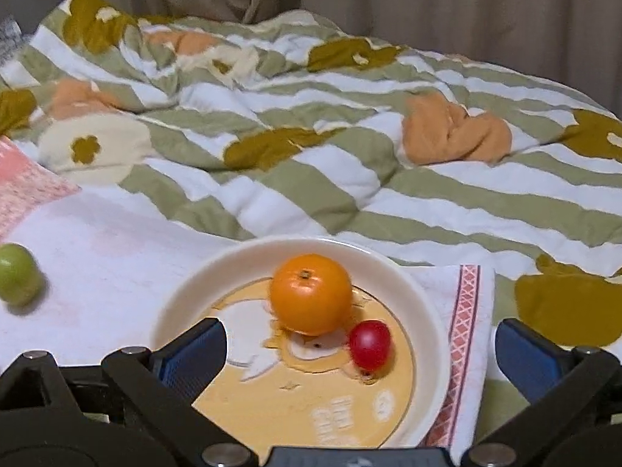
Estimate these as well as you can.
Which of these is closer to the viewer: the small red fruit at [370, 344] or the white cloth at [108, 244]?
small red fruit

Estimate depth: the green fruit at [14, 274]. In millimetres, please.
301

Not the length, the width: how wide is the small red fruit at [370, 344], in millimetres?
28

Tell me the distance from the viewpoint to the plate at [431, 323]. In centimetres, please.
30.2

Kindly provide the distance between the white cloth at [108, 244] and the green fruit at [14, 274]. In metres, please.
0.102

